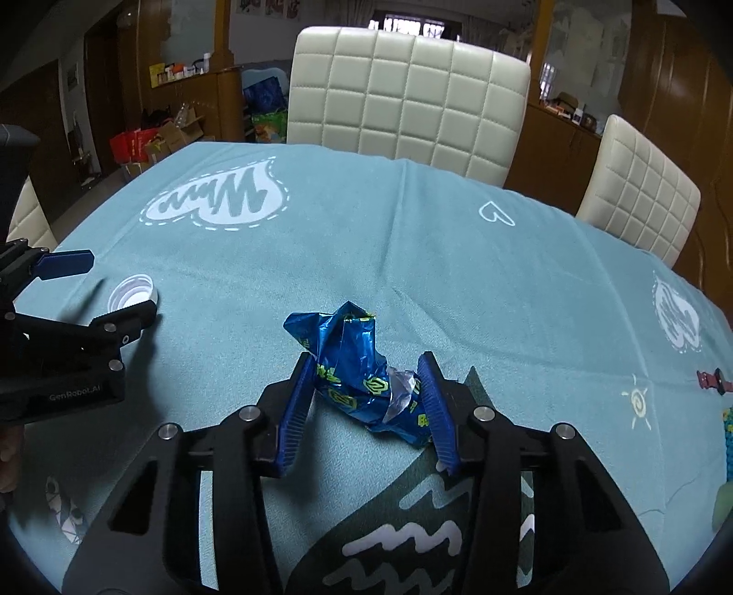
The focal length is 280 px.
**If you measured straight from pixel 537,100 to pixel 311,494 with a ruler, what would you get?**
75.0 in

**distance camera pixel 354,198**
10.0 in

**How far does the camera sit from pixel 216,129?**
63.8 in

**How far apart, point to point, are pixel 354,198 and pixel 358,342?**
7.2 in

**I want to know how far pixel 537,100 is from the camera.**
44.7 in

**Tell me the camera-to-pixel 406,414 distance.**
4.0 in

